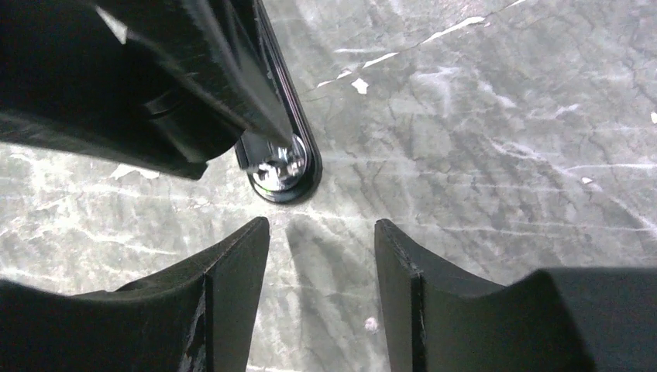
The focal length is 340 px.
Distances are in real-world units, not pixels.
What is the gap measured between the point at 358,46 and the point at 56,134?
131 millimetres

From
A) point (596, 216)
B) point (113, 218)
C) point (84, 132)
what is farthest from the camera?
point (113, 218)

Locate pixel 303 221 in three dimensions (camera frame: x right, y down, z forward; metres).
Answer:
(-0.015, 0.018, 0.165)

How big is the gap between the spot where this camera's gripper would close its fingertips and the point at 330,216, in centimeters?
1.4

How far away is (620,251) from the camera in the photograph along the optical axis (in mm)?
133

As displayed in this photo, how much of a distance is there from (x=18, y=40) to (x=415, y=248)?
0.357 ft

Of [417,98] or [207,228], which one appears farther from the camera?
[207,228]

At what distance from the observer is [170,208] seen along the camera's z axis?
0.183 meters

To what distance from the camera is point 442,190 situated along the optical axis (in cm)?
15.1

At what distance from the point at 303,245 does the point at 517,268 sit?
95 mm

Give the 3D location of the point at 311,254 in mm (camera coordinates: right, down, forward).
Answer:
(-11, 34, 163)

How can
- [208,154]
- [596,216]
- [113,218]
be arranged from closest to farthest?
[208,154]
[596,216]
[113,218]

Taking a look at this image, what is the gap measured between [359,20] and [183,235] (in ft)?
0.475

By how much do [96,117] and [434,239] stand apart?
0.130m

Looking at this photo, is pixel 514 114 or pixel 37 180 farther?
pixel 37 180

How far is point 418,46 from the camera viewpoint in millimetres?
159

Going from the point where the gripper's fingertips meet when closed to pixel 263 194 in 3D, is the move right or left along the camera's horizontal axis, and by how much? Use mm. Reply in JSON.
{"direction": "left", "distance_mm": 29}

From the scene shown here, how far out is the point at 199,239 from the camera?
178 millimetres

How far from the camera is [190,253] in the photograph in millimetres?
178

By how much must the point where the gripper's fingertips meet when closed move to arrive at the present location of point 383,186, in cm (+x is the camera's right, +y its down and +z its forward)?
(2.9, -1.8, 0.8)

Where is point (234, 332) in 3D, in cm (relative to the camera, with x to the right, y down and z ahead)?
(-3.0, 4.4, 9.9)

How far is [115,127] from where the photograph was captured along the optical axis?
0.088m

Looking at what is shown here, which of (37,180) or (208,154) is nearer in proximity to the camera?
(208,154)

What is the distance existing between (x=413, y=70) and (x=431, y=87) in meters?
0.012

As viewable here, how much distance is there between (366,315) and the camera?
0.505 ft

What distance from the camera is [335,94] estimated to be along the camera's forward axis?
0.546 ft

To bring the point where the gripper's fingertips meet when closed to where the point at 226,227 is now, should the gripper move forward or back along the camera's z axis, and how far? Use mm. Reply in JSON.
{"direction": "forward", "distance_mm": 25}
